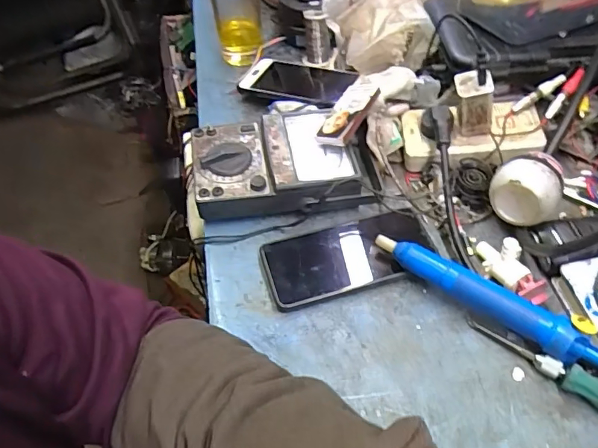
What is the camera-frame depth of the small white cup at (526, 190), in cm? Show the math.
Opposite edges: (529, 152), (528, 228)
Physical span parallel to the image plane: about 7.2 cm
Apparent span = sqrt((529 - 528)^2 + (228 - 152)^2) = 76 px
Focal length: about 480 px
Distance from the camera = focal length * physical span / apparent span = 480 * 7.2 / 76 = 45.5 cm
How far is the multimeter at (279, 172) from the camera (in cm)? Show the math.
Opposite edges: (192, 179), (363, 160)
Physical span parallel to the image plane: about 18.2 cm
Apparent span = sqrt((363 - 192)^2 + (179 - 160)^2) = 172 px
Distance from the camera = focal length * physical span / apparent span = 480 * 18.2 / 172 = 50.8 cm
